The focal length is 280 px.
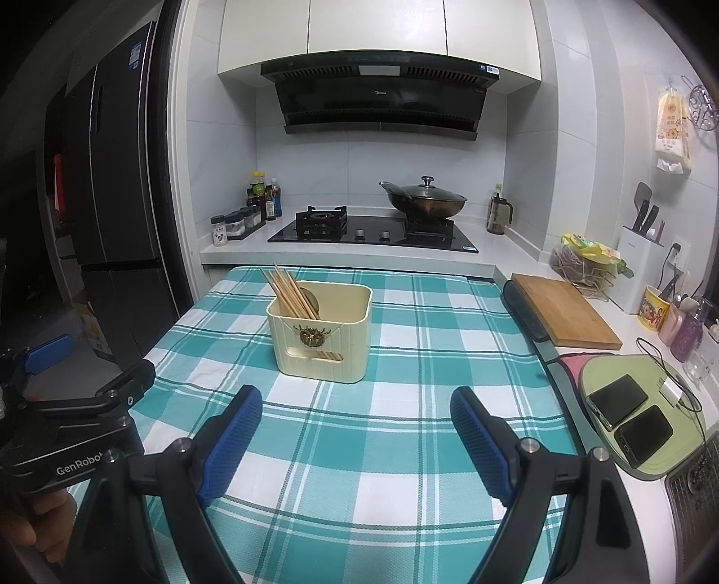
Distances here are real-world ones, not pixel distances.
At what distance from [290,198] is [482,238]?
95.0 cm

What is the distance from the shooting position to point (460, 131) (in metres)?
0.977

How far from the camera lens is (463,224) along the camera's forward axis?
1228 mm

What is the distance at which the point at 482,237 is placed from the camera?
41.51 inches

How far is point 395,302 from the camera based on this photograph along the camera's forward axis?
695 millimetres

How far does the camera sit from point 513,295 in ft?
2.089

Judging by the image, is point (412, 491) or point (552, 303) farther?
point (552, 303)

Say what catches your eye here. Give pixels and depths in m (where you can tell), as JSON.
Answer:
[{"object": "wooden cutting board", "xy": [564, 310], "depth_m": 0.509}, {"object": "round wooden spoon bowl", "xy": [310, 297], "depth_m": 0.515}, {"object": "pale green mat", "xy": [605, 366]}]

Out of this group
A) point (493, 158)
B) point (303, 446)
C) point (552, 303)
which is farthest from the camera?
point (493, 158)

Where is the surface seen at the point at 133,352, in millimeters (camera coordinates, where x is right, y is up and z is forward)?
(-1261, -241, 1186)

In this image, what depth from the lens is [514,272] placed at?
0.745 m

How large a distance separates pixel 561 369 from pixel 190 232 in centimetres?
110.2

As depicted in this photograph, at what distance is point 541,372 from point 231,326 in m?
0.684

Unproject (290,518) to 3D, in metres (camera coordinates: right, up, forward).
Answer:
(-0.076, -0.248, 0.254)

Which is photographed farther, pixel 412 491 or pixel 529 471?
pixel 412 491

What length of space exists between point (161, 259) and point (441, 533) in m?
1.144

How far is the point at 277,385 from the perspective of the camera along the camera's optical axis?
45.2 centimetres

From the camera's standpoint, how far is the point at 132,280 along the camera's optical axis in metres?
0.922
